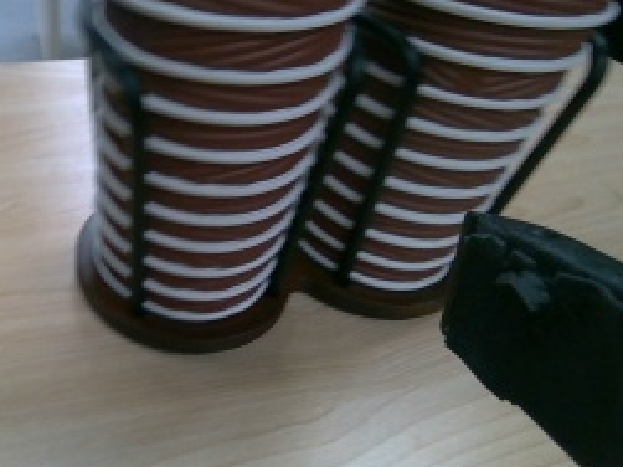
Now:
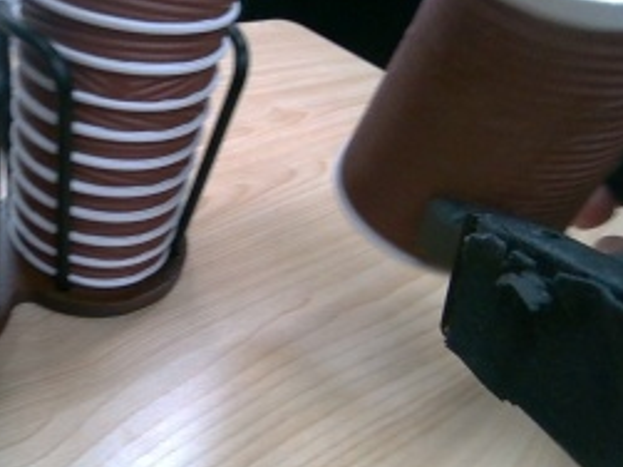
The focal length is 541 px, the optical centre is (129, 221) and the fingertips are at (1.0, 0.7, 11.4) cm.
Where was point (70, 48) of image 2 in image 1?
[427, 41]
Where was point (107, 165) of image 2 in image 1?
[428, 162]
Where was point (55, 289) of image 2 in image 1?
[334, 283]
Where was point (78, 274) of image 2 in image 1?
[360, 272]
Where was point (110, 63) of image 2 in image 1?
[466, 56]
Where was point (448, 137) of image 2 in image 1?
out of view
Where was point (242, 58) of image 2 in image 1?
[598, 62]
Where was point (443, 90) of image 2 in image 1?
out of view
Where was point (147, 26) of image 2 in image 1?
[519, 18]
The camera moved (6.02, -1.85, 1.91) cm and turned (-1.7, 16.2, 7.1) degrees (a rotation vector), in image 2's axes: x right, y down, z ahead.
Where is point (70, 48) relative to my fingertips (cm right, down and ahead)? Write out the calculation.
In image 1: (427, 41)
Lens distortion: small
With the camera's turn undone = (427, 41) rotated by (1.7, -16.2, -7.1) degrees = (230, 18)
Shift in x = 230 - 70 = 160 px
Pixels from centre = 230 - 129 = 101 px
Depth = (focal length × move right - pixels from centre × move ahead) / shift = (541 × 6.02 - 101 × 1.91) / 160 = (3256.82 - 192.91) / 160 = 3063.91 / 160 = 19.1 cm
Right of the camera = (x - centre x) × depth / focal length = (70 - 129) × 19.1 / 541 = -2.1 cm
Down from the camera = (y - centre y) × depth / focal length = (48 - 221) × 19.1 / 541 = -6.1 cm
Offset = (right, down, depth) - fingertips = (-2.1, -6.1, 19.1) - (1.0, 0.7, 11.4) = (-3.1, -6.8, 7.7) cm
Would closing now pinch that exact spot? no
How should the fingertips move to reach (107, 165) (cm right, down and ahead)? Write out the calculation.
In image 1: (428, 162)
Lens distortion: small
With the camera's turn undone = (428, 162) rotated by (1.7, -16.2, -7.1) degrees = (243, 128)
Shift in x = 243 - 107 = 136 px
Pixels from centre = 243 - 129 = 114 px
Depth = (focal length × move right - pixels from centre × move ahead) / shift = (541 × 6.02 - 114 × 1.91) / 136 = (3256.82 - 217.74) / 136 = 3039.08 / 136 = 22.3 cm
Right of the camera = (x - centre x) × depth / focal length = (107 - 129) × 22.3 / 541 = -0.9 cm
Down from the camera = (y - centre y) × depth / focal length = (165 - 221) × 22.3 / 541 = -2.3 cm
Offset = (right, down, depth) - fingertips = (-0.9, -2.3, 22.3) - (1.0, 0.7, 11.4) = (-1.9, -3.0, 10.9) cm
Would closing now pinch that exact spot? no
